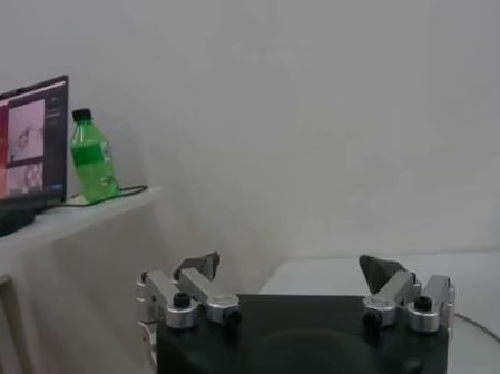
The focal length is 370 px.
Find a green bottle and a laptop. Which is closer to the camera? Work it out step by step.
Green bottle: at (92, 158), depth ≈ 64.5 cm
Laptop: at (16, 154), depth ≈ 78.1 cm
Comparison: 64.5 < 78.1
Answer: green bottle
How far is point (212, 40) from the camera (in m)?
0.75
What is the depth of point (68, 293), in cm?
107.6
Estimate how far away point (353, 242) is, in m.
0.72
